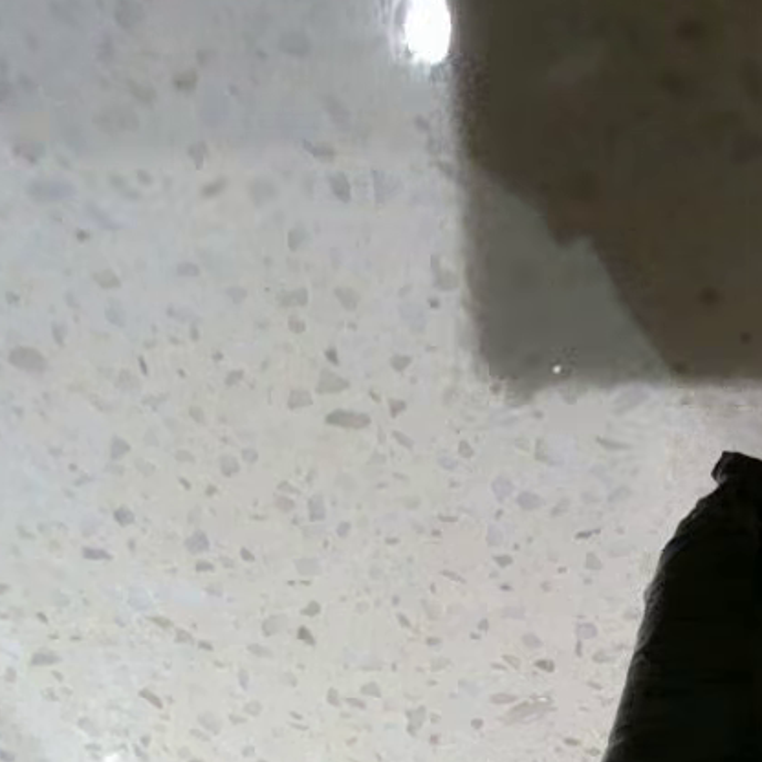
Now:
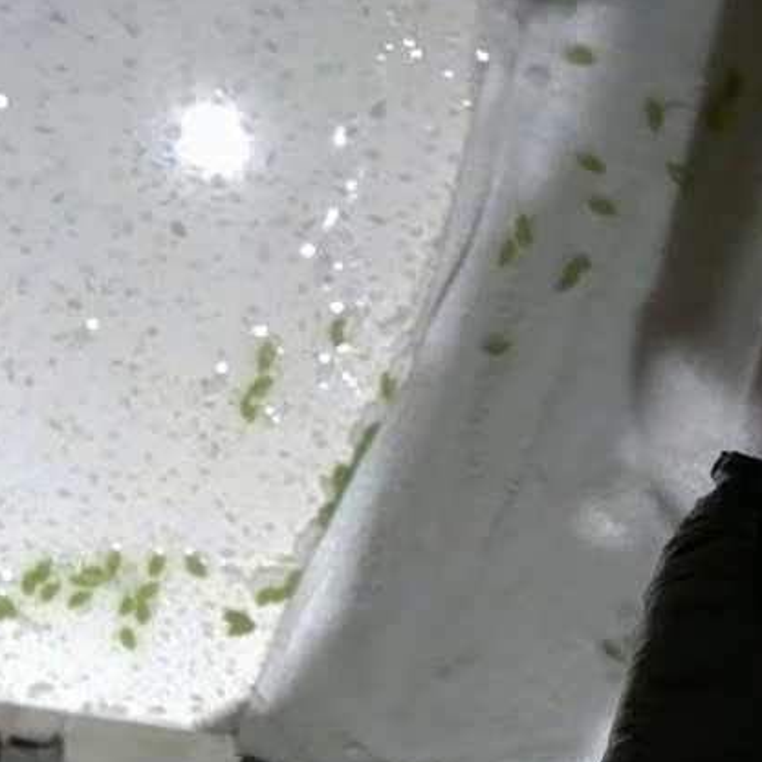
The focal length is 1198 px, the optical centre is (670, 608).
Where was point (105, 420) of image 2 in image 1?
out of view
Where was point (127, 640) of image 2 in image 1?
out of view
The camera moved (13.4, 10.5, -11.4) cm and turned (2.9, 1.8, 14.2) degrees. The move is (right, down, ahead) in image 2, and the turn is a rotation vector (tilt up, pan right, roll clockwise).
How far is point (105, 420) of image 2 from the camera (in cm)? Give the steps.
Match in image 1: out of view, so can't triangulate
Depth by eye ≈ 33.2 cm
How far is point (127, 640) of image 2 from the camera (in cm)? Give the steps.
Match in image 1: out of view, so can't triangulate
Depth by eye ≈ 37.0 cm
